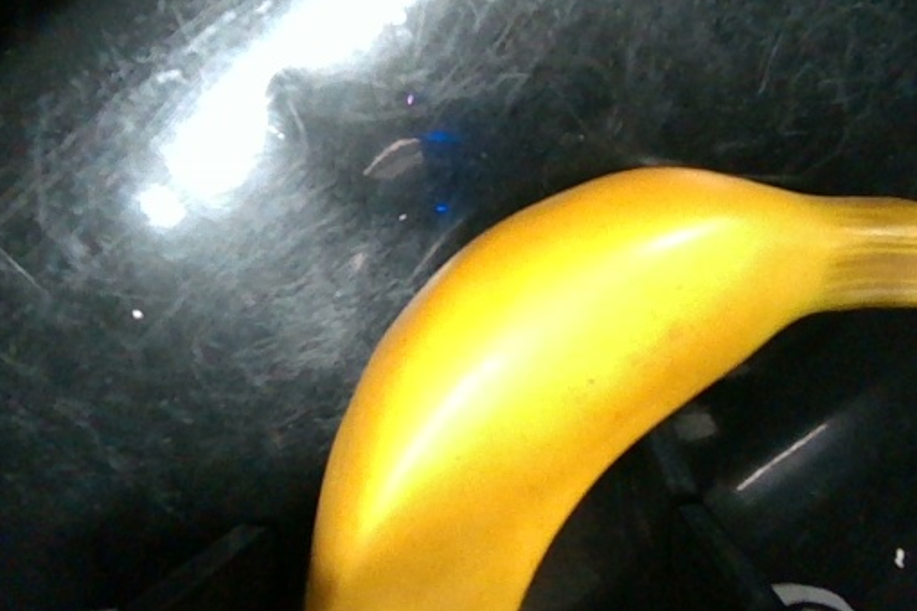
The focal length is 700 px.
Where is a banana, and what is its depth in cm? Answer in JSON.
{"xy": [552, 385], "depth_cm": 9.3}
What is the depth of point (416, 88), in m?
0.118
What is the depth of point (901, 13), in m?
0.123
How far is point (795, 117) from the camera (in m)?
0.125
